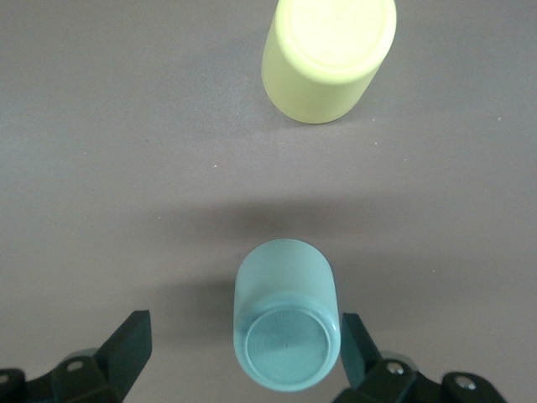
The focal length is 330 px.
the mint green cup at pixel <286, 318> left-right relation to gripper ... right
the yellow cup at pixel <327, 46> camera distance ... 14.8 centimeters
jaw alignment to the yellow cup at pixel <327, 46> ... 3.7 centimeters to the right, 13.2 centimeters up
